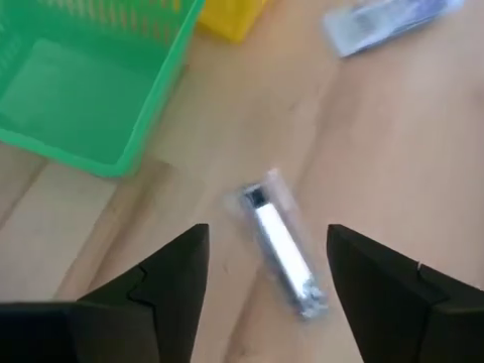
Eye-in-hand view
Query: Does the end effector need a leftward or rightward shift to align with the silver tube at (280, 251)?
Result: right
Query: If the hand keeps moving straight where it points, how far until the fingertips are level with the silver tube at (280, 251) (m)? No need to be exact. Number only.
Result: 0.06
